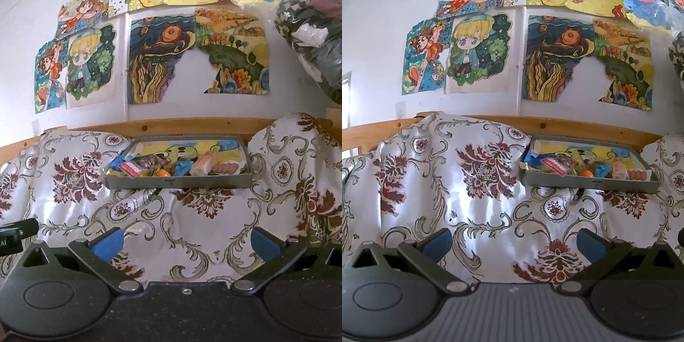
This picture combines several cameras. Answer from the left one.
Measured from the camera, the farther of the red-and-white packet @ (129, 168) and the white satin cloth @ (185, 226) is the red-and-white packet.
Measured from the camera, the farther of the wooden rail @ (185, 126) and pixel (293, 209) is the wooden rail @ (185, 126).
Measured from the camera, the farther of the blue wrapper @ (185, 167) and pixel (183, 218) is the blue wrapper @ (185, 167).
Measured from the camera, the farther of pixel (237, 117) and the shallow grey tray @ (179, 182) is pixel (237, 117).
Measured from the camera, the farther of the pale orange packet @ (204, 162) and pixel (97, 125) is pixel (97, 125).
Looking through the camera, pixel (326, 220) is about 21.9 cm away.
